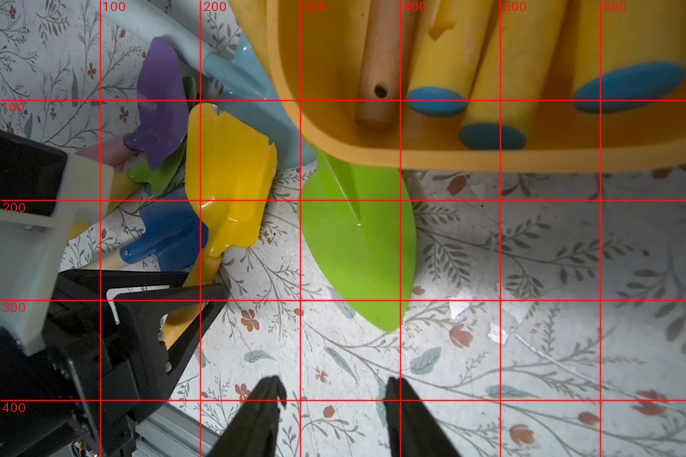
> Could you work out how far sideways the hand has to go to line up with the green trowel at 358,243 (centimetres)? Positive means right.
1.4
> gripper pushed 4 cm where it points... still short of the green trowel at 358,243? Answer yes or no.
yes
